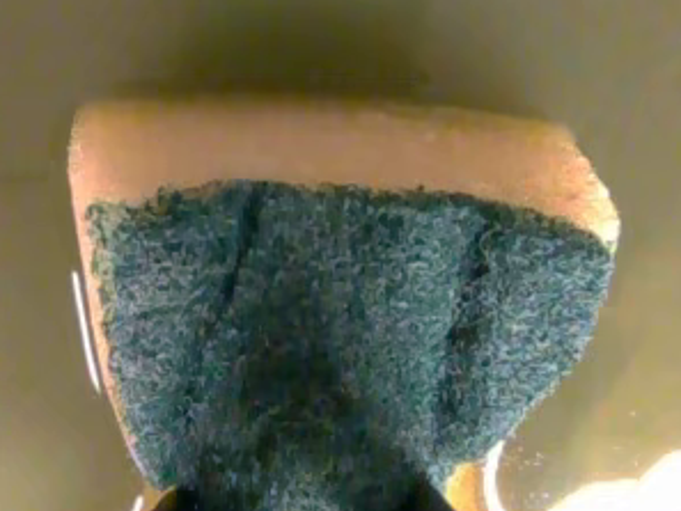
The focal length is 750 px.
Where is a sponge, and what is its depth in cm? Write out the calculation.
Position in the image: (340, 308)
Edge pixels: (104, 386), (553, 386)
Size in the image = 553 - 104 = 449 px
Actual size ≈ 5.0 cm
Depth = focal length * actual size / size in the image = 750 * 5.0 / 449 = 8.4 cm
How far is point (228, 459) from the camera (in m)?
0.081
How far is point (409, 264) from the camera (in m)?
0.075
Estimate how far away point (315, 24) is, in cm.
8.5
